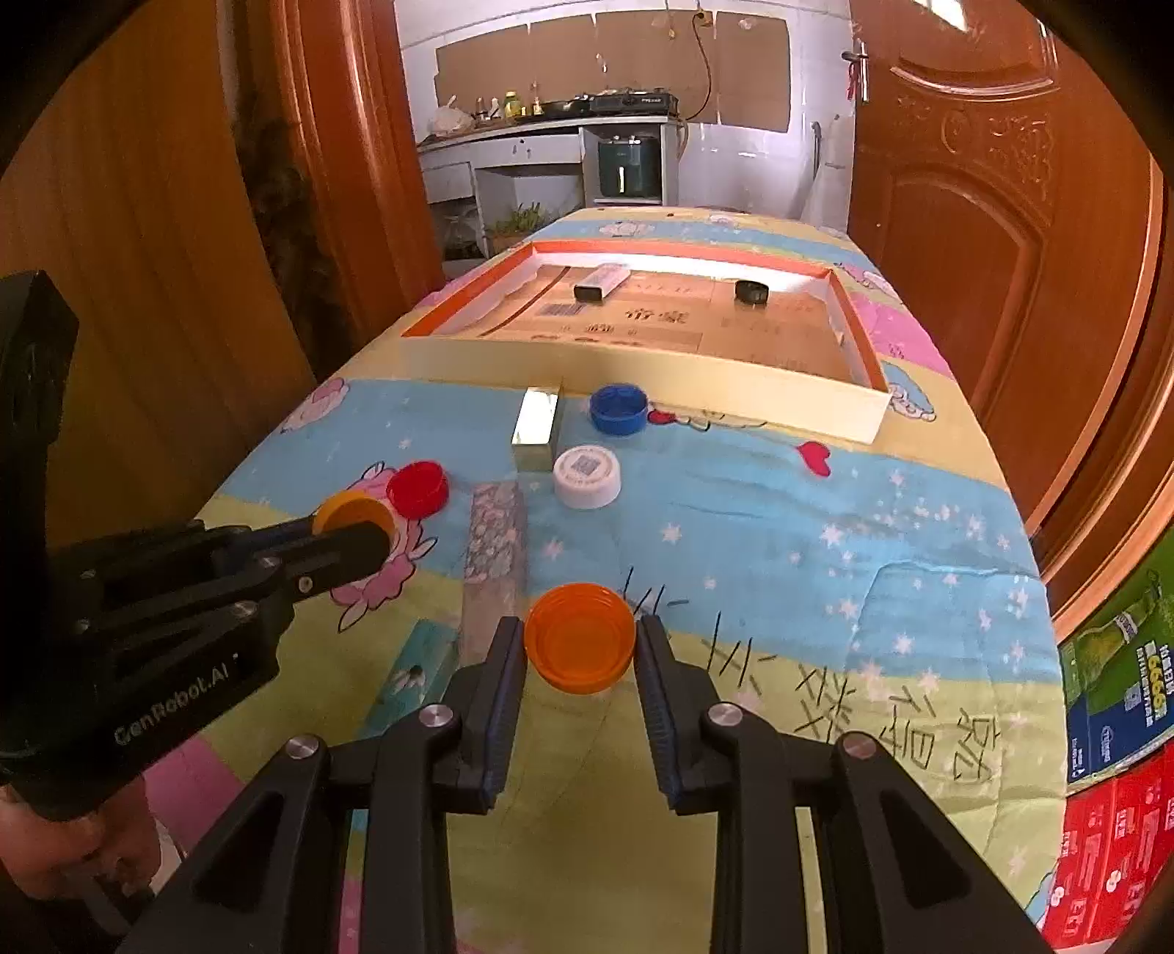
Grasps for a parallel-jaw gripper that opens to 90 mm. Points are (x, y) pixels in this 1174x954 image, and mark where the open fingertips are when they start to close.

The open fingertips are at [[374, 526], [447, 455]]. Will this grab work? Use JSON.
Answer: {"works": true}

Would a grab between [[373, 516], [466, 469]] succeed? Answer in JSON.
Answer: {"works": true}

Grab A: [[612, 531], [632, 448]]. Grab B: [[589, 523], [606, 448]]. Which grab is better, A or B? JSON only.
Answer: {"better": "B", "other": "slips"}

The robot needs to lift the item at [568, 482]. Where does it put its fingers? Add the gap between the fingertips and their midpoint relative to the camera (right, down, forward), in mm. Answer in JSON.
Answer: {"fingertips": [[575, 532], [605, 441]], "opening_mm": 59, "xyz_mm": [4, -13, 205]}

